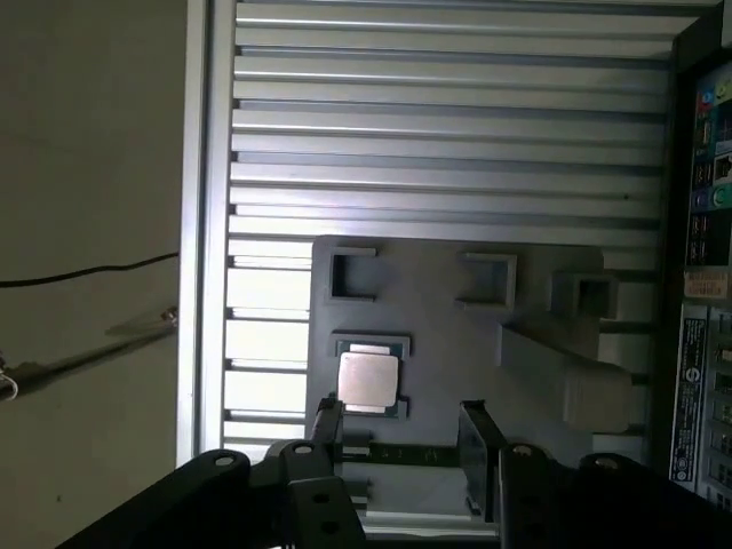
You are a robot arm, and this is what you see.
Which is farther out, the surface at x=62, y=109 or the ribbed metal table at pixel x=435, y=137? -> The surface at x=62, y=109.
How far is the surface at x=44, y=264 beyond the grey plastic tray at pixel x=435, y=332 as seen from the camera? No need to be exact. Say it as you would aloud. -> Eight hundred thirty millimetres.
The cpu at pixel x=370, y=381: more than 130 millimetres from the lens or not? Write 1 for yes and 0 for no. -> 1
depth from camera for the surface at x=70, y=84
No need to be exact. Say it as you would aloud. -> One thousand one hundred fifty-three millimetres.
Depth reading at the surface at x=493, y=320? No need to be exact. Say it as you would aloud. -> Three hundred thirty-five millimetres.
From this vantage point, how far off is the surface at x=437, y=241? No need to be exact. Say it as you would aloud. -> Three hundred thirty-five millimetres.
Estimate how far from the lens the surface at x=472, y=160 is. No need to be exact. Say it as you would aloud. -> Three hundred thirty-eight millimetres.
